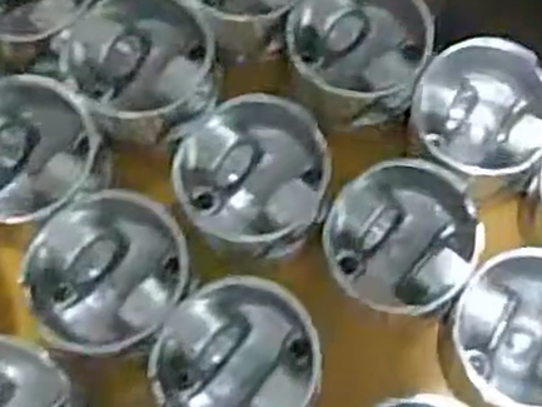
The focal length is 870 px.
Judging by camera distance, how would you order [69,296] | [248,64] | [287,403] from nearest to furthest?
[287,403]
[69,296]
[248,64]

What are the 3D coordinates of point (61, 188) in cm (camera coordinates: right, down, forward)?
(-11.6, -0.9, 51.0)

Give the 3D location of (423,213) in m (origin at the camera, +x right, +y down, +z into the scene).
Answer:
(0.091, 0.006, 0.513)

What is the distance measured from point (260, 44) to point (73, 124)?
0.13 metres

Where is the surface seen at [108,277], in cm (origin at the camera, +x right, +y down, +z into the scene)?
(-9.2, 4.2, 52.2)

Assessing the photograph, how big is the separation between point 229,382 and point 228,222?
9.4 cm

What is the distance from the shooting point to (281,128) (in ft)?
1.76

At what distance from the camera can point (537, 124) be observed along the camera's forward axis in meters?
0.50

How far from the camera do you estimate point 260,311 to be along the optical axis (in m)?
0.51

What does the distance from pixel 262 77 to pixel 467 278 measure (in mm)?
203

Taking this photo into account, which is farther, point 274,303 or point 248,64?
point 248,64

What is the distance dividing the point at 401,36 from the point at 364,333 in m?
0.19

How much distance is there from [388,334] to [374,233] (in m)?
0.07

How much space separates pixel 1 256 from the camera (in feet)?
1.83

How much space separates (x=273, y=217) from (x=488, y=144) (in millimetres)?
145

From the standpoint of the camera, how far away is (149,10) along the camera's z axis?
55.7 centimetres

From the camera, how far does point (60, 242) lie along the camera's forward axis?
1.637 ft

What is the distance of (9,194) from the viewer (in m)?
0.55

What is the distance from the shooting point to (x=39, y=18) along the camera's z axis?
0.56 meters

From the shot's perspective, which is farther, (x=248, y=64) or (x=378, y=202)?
(x=248, y=64)

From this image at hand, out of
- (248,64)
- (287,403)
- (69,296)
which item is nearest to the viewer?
(287,403)

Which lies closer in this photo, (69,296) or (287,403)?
(287,403)

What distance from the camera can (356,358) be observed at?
0.54m
